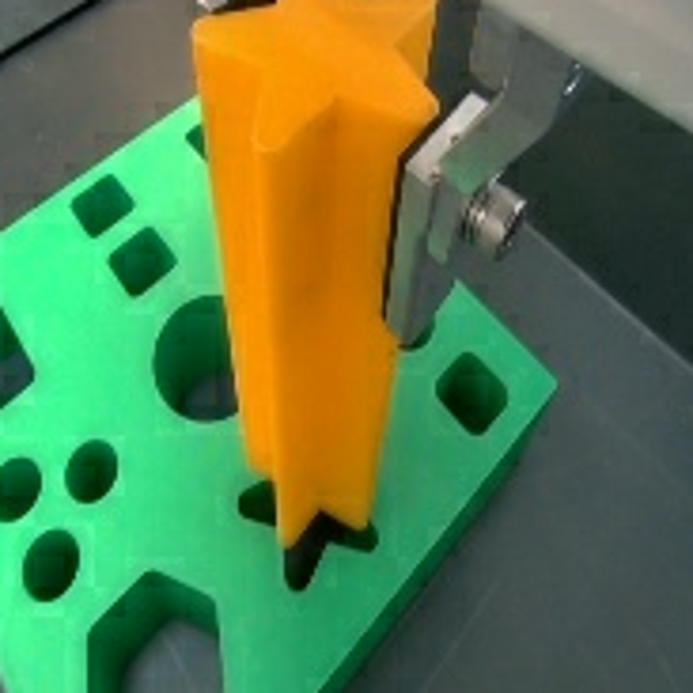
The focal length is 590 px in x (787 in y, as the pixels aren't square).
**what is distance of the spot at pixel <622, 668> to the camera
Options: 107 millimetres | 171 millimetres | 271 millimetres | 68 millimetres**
271 millimetres

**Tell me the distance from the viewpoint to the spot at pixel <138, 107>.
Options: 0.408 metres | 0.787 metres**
0.408 metres

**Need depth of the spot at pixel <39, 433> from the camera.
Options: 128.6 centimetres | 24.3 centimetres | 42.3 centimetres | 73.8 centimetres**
24.3 centimetres

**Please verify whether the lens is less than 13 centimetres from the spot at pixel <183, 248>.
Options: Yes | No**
No

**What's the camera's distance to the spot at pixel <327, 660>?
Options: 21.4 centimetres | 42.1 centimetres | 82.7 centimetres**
21.4 centimetres

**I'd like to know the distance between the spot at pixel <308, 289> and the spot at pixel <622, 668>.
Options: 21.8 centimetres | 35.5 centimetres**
21.8 centimetres

